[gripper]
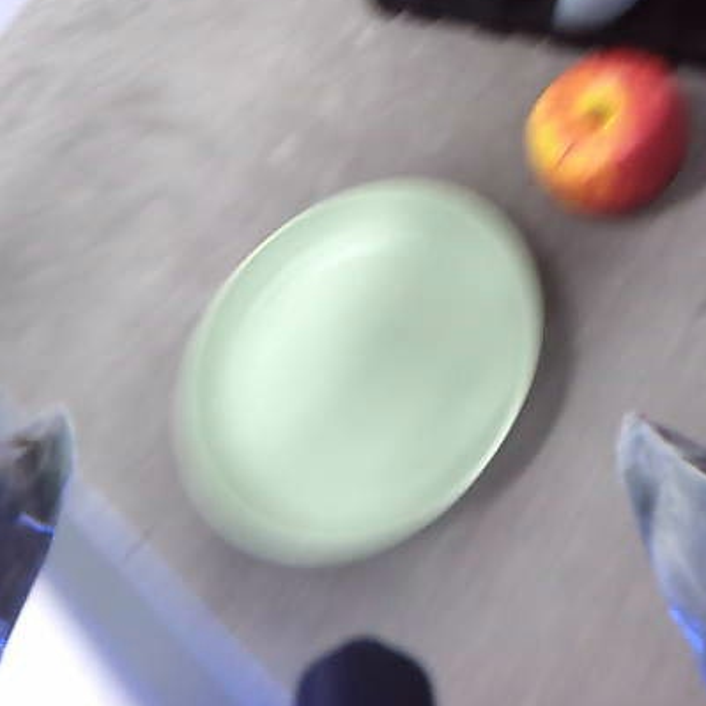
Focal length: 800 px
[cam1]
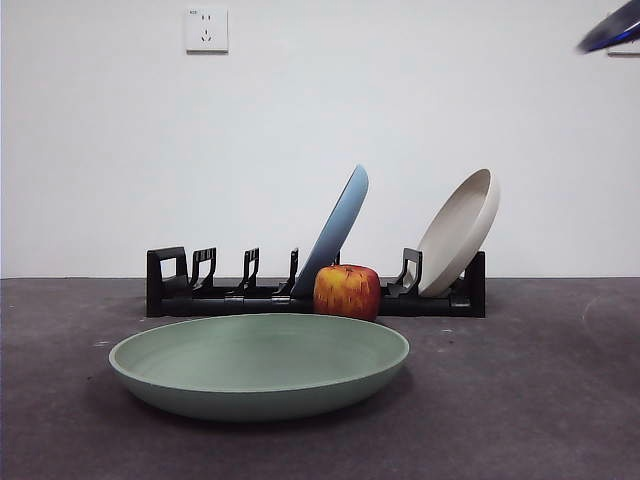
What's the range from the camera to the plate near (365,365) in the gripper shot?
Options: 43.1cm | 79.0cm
43.1cm
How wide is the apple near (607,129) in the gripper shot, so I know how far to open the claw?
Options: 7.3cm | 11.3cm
7.3cm
